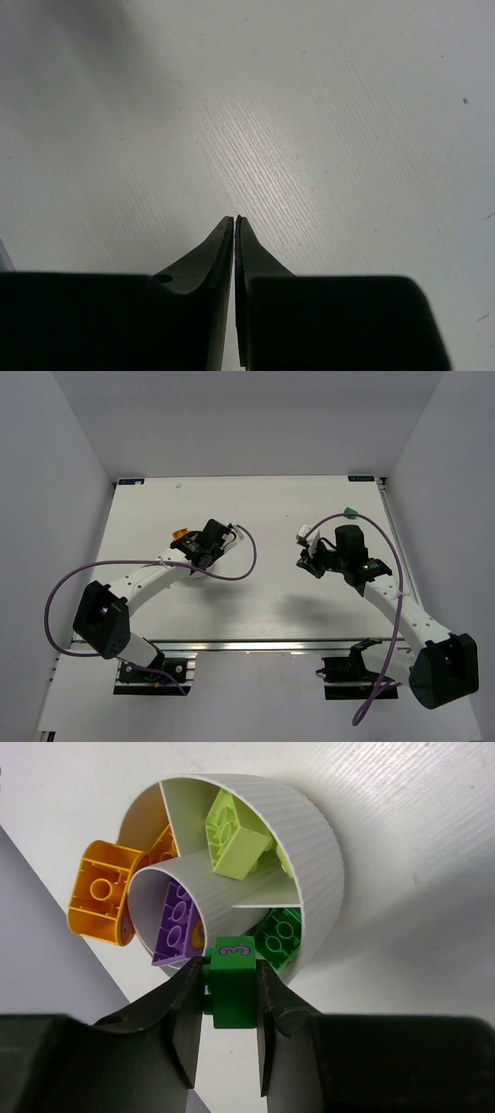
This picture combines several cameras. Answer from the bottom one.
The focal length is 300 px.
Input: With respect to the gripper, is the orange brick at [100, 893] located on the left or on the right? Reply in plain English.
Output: Left, no doubt.
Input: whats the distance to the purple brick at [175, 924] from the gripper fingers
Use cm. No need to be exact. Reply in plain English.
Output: That's about 5 cm.
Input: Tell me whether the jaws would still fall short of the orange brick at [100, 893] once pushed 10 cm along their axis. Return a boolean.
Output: False
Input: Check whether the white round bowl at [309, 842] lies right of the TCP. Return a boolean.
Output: True
